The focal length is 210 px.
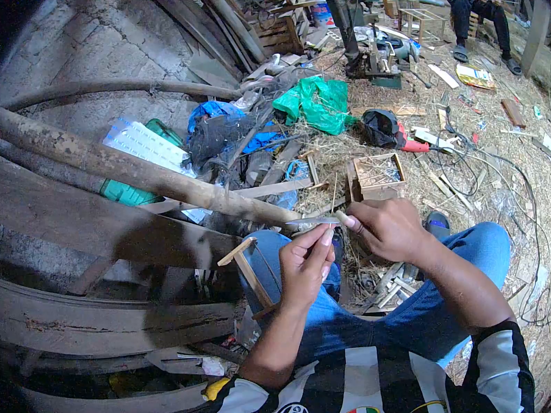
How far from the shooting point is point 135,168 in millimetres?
473

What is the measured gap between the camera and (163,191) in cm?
54.1

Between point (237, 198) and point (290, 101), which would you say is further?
point (290, 101)

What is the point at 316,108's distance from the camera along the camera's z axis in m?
0.867

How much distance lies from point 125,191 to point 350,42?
1301mm

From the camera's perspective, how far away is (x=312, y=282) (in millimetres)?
270

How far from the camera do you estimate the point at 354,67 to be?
886mm

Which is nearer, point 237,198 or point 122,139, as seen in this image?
point 237,198

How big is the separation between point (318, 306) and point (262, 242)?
19.1cm

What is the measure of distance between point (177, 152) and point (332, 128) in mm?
733

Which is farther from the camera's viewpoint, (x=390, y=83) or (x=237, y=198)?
(x=390, y=83)

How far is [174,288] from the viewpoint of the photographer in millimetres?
789

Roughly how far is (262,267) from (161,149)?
2.706 ft

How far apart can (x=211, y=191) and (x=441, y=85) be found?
1.315 m

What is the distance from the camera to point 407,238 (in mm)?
250

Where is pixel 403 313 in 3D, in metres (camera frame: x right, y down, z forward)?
(0.292, 0.251, 0.386)

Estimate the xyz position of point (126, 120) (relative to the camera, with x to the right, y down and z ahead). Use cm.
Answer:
(-72.1, -40.9, 77.8)

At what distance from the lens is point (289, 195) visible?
3.126ft

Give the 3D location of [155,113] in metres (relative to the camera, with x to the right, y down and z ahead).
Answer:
(-0.663, -0.503, 0.951)

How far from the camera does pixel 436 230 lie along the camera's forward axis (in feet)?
2.144

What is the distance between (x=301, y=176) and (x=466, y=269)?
0.785 meters
